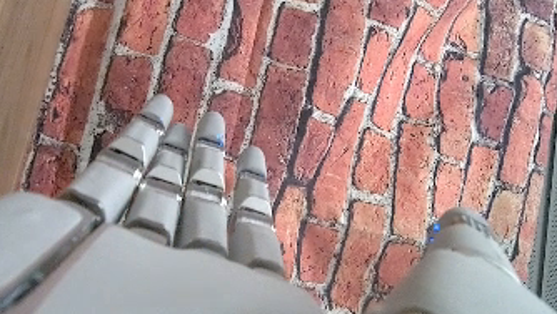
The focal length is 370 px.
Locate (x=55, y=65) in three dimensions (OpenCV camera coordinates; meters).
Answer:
(-0.301, -0.113, 0.470)

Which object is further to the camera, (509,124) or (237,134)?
(509,124)

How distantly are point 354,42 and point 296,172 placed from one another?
0.637 feet

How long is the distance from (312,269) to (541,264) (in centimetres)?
120.3

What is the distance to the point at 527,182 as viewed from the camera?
0.716 meters

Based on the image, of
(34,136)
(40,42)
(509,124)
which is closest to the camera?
(40,42)

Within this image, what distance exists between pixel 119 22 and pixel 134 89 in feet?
0.292

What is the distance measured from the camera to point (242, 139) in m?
0.501

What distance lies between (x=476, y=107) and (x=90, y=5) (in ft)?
2.079

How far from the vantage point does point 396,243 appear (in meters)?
0.608

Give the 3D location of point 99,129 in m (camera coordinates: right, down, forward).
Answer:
(-0.243, -0.034, 0.475)

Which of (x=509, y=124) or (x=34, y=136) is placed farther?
(x=509, y=124)

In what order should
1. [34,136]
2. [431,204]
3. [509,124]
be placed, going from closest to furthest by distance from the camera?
[34,136] < [431,204] < [509,124]

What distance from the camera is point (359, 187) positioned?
1.990 feet

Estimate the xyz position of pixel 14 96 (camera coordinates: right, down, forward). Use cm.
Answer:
(-28.0, -5.9, 36.2)

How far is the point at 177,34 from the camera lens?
1.653 feet

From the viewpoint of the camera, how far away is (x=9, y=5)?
310mm

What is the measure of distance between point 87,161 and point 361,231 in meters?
0.415

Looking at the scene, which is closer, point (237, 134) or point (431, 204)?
point (237, 134)

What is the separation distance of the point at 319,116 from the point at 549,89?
1.556 ft

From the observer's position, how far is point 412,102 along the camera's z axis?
2.178 ft

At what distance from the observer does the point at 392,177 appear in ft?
2.045

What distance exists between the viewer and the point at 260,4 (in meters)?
0.545
